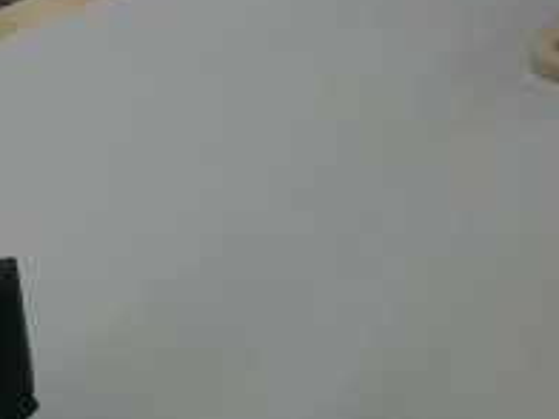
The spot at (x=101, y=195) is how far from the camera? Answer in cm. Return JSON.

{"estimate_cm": 29.1}

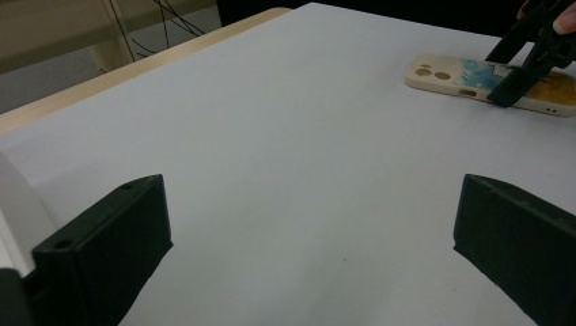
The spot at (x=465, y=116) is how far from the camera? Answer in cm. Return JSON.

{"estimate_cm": 31.2}

